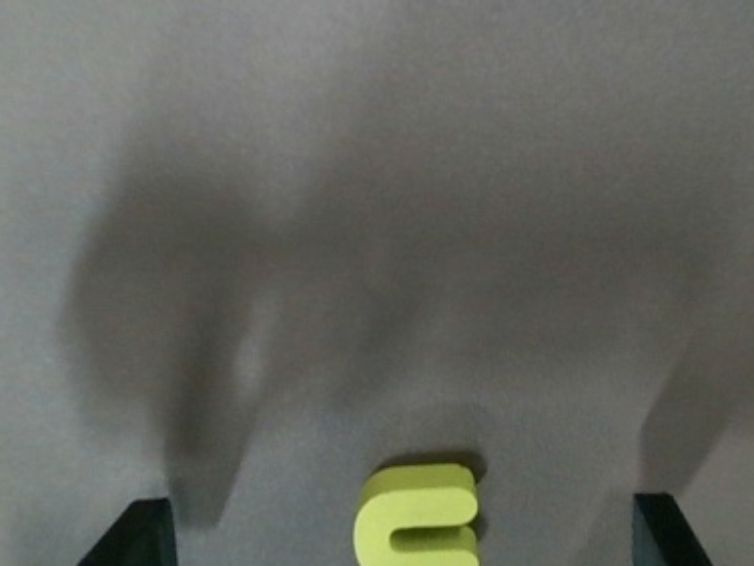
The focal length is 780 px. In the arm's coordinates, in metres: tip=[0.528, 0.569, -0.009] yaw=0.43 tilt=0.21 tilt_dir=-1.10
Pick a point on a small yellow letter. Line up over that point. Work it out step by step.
Small yellow letter: at (416, 540)
Spot straight below the gripper: (406, 506)
Offset right in the picture: about 0.003 m
Offset up in the picture: about 0.001 m
Picture right, in the arm's axes = (cos(yaw), sin(yaw)) = (cos(0.43), sin(0.43)) = (0.909, 0.417)
Picture up, in the arm's axes = (-sin(yaw), cos(yaw)) = (-0.417, 0.909)
Move = offset right * picture right + offset up * picture up = 0.003 * (0.909, 0.417) + 0.001 * (-0.417, 0.909) = (0.002, 0.002) m
New position = tip + move = (0.528, 0.569) + (0.002, 0.002) = (0.530, 0.571) m
Distance to move = sqrt(0.002^2 + 0.002^2) = 0.003 m
Already lined up (within 0.02 m)? 0.003 < 0.02, so yes
